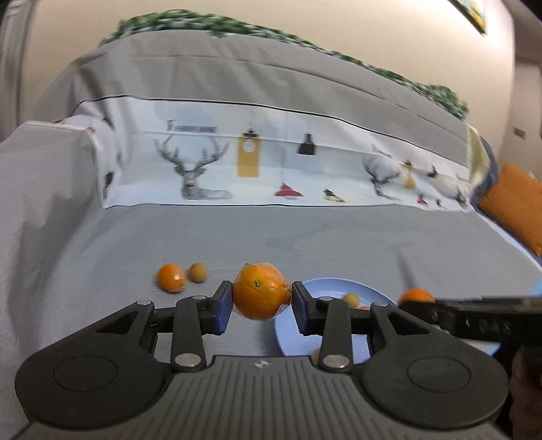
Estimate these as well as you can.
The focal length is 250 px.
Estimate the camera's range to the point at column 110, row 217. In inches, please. 16.6 in.
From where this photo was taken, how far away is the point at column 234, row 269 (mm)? 380 mm.
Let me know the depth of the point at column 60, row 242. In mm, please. 263 mm.
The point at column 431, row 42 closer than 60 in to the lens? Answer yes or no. Yes.
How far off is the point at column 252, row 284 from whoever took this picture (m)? 0.142 m.
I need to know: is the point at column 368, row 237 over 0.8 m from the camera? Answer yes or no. No.
